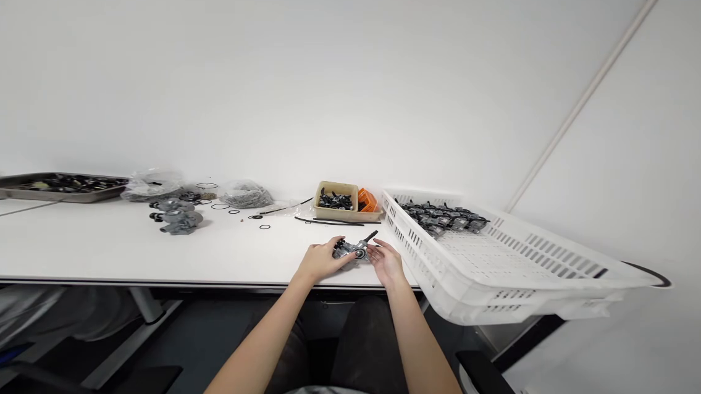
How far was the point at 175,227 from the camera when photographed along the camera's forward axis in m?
0.51

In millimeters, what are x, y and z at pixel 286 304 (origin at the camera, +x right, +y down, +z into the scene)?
(-104, 232, 309)

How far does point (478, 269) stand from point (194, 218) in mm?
776

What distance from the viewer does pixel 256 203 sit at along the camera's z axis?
2.352 feet

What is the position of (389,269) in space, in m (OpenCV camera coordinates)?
(0.082, 0.202, 0.391)

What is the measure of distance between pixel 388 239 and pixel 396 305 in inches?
10.93

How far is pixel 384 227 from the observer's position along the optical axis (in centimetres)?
69.5

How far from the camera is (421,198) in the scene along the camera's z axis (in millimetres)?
864

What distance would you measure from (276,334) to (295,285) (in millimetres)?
89

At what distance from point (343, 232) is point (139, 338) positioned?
1.06 meters

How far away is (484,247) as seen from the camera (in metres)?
0.62

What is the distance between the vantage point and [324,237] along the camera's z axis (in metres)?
0.59

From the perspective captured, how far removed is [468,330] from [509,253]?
0.88 m

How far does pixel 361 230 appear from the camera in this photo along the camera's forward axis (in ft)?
2.13

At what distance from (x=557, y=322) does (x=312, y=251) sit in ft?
2.50

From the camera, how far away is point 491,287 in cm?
27.7

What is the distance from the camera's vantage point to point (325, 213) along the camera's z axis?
69.0 cm

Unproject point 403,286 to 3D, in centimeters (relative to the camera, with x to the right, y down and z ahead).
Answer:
(10.5, 23.2, 36.2)
